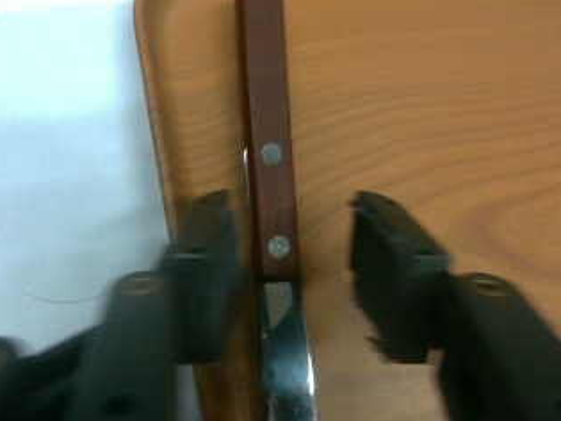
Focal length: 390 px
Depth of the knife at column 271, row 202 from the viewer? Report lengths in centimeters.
Depth: 9.5 cm.
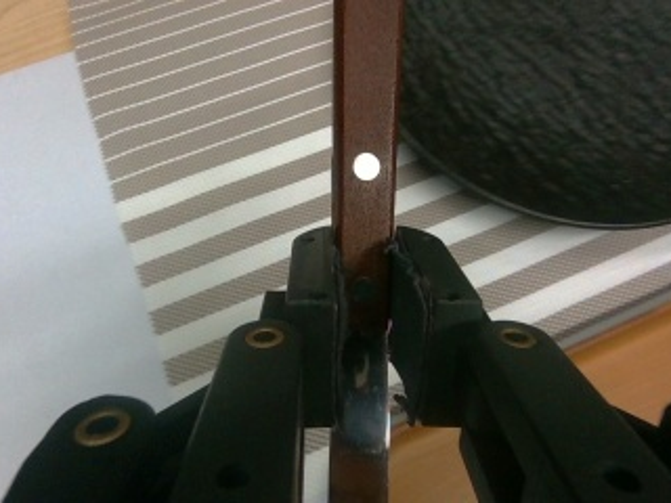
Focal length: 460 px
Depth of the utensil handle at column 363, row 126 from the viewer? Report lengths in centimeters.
Depth: 9.0 cm.
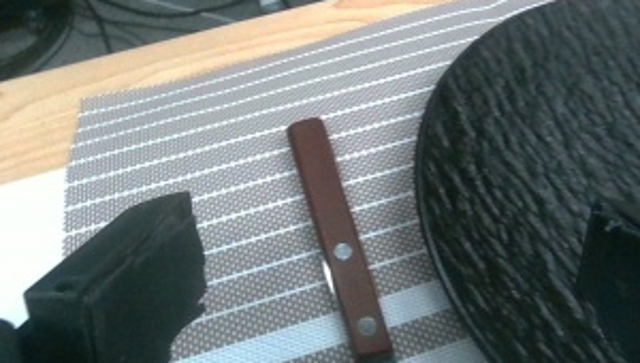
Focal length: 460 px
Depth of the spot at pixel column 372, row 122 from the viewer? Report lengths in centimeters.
Depth: 20.7 cm.
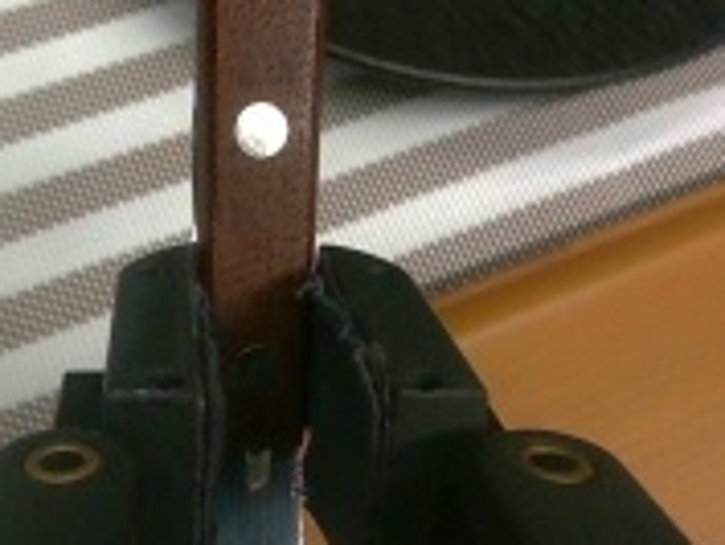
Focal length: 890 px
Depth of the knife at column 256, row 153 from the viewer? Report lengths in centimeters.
Depth: 9.1 cm.
